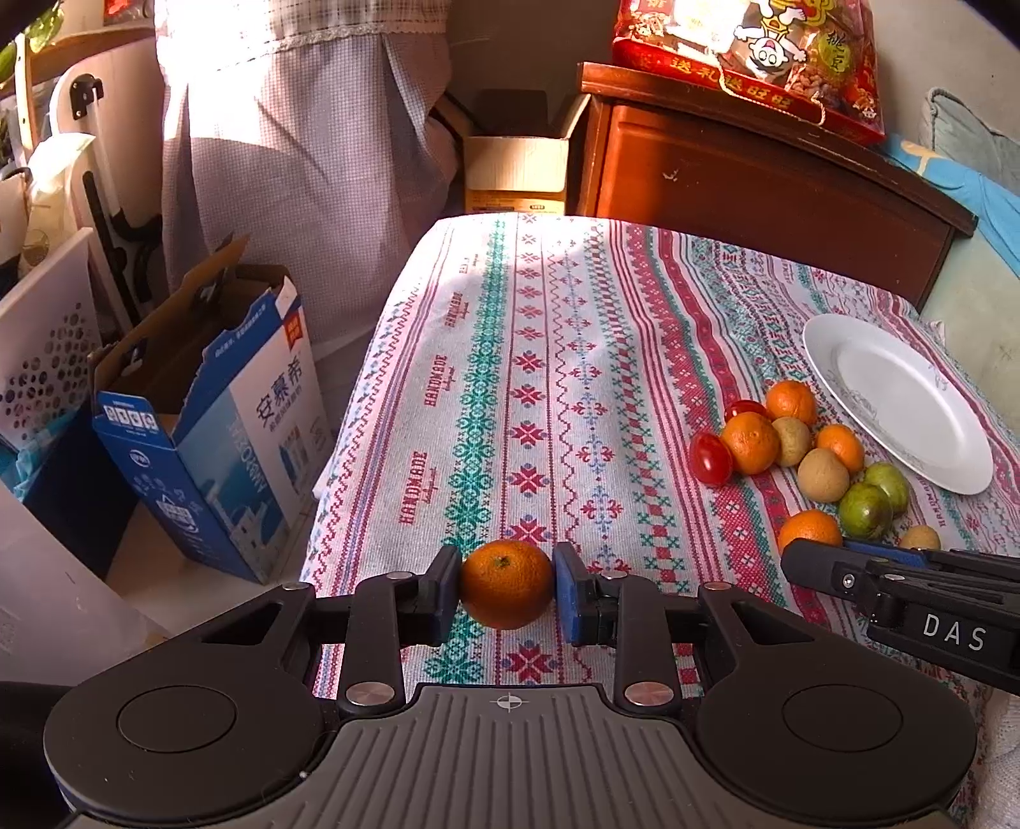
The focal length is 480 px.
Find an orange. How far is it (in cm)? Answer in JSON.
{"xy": [508, 577], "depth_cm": 12.7}
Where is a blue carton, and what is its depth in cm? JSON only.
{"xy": [207, 404], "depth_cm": 34.3}
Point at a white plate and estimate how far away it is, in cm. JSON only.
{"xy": [890, 389], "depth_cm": 28.9}
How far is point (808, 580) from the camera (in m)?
0.155
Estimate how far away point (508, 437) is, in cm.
22.4
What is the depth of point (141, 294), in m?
0.494
